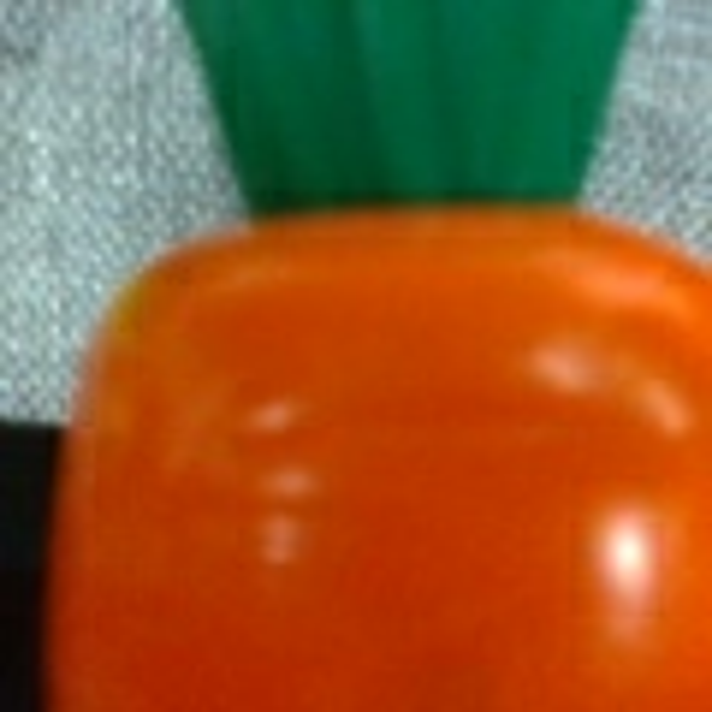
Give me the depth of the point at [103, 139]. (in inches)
4.6 inches.
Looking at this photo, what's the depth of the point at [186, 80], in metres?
0.115 metres.
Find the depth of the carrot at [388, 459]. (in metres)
0.041 metres.
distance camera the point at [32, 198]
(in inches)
4.7 inches.
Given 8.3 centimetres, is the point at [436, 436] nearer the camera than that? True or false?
True.
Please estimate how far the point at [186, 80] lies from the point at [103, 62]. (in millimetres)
10 millimetres.
